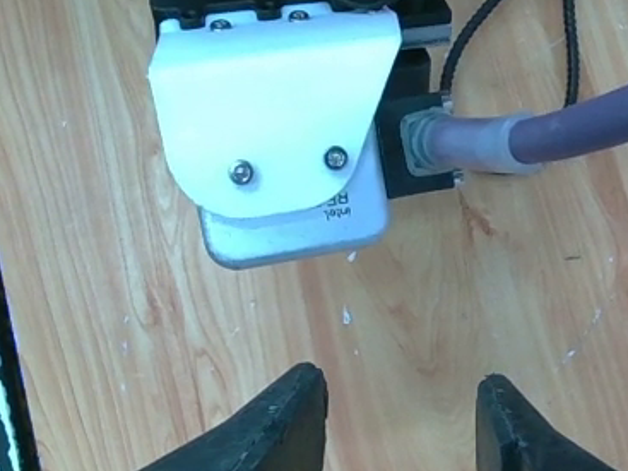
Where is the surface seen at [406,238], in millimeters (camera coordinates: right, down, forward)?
(41, 2, 322)

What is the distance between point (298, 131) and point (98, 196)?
200mm

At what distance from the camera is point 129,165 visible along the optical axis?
0.340 metres

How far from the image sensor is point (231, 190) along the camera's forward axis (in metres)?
0.160

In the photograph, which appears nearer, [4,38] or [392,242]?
[392,242]

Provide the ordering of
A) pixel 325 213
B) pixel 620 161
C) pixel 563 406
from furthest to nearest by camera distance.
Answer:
pixel 620 161
pixel 563 406
pixel 325 213

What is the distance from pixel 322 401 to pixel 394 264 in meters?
0.178

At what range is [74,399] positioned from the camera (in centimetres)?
32.0

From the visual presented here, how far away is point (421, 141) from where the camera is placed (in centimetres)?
16.6

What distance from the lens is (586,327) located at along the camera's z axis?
1.005 feet

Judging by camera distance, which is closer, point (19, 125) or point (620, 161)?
point (620, 161)

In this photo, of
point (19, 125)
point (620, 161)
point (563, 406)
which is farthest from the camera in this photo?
point (19, 125)

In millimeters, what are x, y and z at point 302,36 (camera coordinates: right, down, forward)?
(-2, -43, 167)

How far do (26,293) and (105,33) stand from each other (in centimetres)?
12.1

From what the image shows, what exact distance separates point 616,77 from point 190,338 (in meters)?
0.224

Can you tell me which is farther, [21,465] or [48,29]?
[48,29]

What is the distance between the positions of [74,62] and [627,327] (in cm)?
27.2

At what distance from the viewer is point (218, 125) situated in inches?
6.28

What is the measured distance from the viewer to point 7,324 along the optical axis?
0.332m

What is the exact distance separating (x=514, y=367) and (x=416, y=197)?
8.6cm

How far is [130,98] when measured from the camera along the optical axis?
34.7cm

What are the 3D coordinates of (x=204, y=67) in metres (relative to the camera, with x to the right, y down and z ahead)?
(-0.022, -0.034, 0.160)

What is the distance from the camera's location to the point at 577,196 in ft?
1.046
